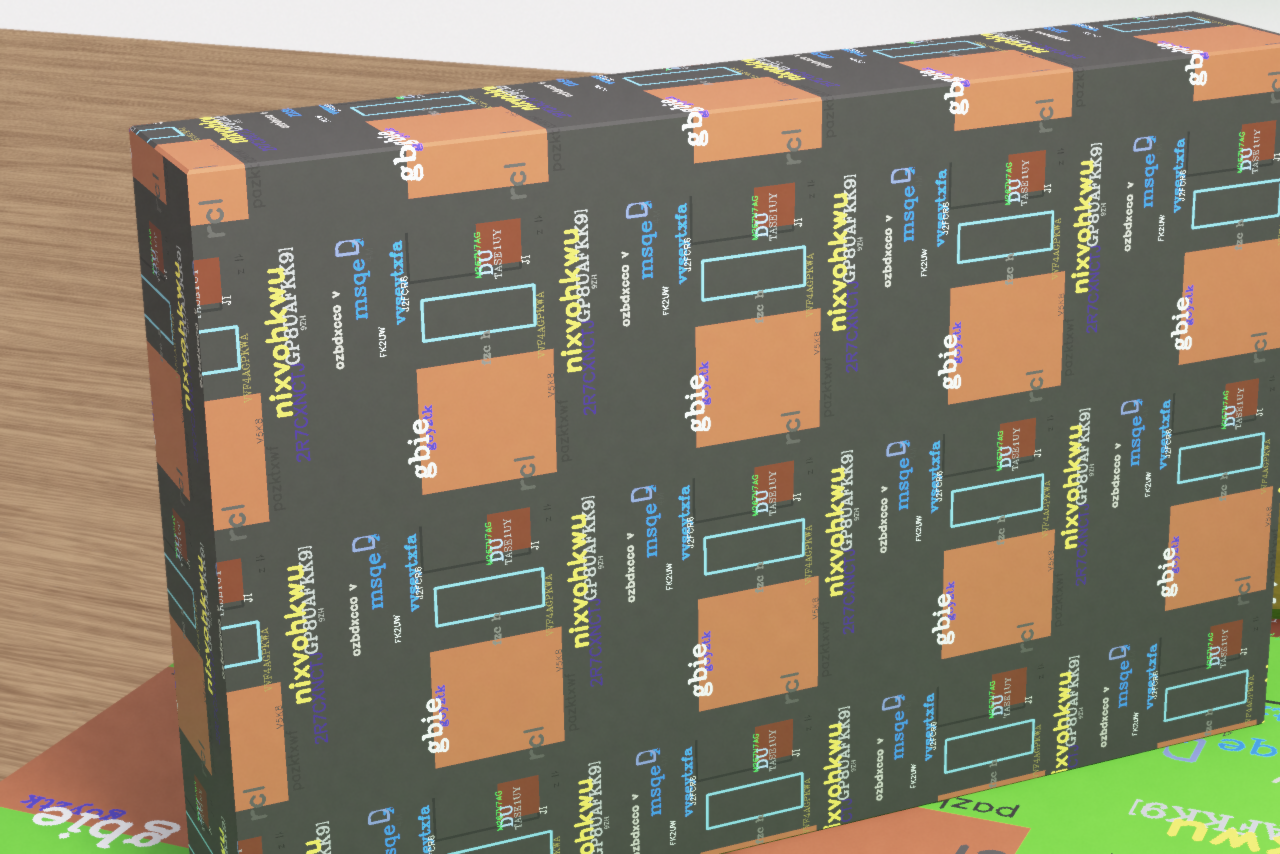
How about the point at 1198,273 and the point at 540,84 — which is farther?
the point at 1198,273

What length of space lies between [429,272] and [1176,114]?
20.7 centimetres

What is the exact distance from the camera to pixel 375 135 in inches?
23.26

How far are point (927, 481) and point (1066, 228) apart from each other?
7.4 cm

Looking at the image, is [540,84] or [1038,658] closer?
[540,84]

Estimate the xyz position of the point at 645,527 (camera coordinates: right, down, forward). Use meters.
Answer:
(0.001, 0.025, 0.637)

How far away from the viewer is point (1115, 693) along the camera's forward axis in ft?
2.353

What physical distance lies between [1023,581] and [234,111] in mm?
4947

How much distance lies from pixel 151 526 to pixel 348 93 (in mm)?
2588

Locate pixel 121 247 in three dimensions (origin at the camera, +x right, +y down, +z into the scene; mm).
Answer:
(-899, -311, 4459)

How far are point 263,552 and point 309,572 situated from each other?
0.013 meters

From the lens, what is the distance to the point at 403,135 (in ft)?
1.937

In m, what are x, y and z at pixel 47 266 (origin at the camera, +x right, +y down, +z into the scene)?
(-1.003, -0.272, 4.351)

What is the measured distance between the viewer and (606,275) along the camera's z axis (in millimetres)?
611

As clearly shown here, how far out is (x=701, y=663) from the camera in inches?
25.82

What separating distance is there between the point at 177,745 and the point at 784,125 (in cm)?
26.6

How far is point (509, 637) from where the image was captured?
2.066 feet

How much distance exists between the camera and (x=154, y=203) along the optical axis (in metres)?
0.593

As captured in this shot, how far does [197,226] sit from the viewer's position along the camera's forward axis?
565 millimetres

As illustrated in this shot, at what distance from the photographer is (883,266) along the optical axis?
64.3 cm
